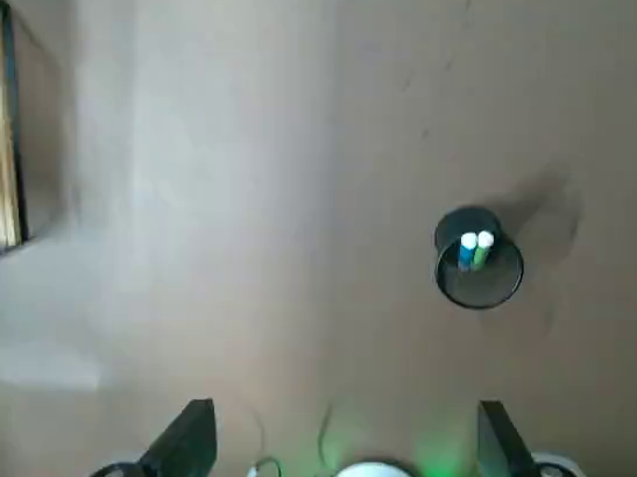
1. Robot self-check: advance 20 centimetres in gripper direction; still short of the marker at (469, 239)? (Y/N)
Y
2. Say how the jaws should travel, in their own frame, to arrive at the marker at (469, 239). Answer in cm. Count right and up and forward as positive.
(10.4, 2.8, 30.7)
